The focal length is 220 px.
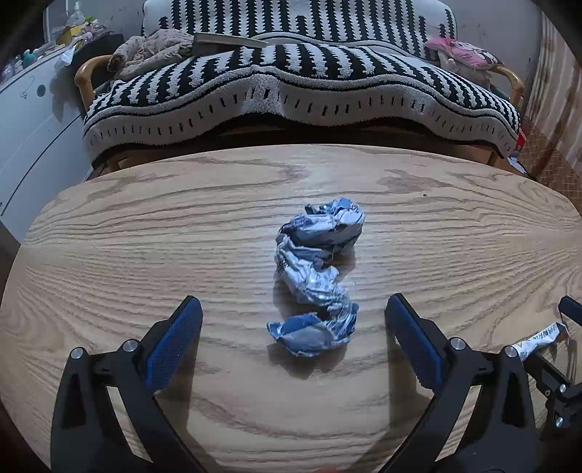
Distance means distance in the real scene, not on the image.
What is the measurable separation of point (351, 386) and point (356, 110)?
0.580 m

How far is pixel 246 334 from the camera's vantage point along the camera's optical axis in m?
0.109

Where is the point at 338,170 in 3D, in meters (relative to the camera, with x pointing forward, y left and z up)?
(0.184, -0.040, 0.056)

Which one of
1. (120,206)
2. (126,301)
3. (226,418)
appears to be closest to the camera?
(226,418)

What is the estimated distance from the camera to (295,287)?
3.83 inches

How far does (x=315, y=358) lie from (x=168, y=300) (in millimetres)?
91

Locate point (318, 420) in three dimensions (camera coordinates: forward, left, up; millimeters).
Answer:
(82, -13, -90)

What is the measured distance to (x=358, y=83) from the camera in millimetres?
439

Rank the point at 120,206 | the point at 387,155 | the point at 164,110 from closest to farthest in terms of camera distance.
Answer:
the point at 120,206, the point at 387,155, the point at 164,110

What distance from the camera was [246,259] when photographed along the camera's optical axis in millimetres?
135

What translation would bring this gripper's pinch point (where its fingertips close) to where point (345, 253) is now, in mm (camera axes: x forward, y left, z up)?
(6, -33, 24)

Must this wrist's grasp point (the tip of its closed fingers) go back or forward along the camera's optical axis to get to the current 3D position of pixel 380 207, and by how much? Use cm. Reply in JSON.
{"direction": "forward", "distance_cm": 2.9}

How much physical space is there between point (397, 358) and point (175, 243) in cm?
15.7

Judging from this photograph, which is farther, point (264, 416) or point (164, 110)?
point (164, 110)

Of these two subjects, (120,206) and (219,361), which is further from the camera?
(120,206)

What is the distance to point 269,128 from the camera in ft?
1.678

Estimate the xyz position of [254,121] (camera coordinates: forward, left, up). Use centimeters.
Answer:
(49.3, 9.1, 28.1)

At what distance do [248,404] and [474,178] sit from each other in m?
0.293

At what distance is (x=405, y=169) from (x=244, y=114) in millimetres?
429

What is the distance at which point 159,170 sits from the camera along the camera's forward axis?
19.3 centimetres

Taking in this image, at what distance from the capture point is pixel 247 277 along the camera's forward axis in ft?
0.421

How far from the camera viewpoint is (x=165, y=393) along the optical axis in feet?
0.280

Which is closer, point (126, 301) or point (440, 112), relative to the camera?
point (126, 301)

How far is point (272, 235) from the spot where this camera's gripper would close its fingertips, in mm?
40

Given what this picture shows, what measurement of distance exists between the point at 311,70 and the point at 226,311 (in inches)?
21.22

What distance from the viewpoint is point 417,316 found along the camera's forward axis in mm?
86

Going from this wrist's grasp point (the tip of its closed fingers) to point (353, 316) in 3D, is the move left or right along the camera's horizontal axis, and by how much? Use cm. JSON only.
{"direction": "right", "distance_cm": 2.9}
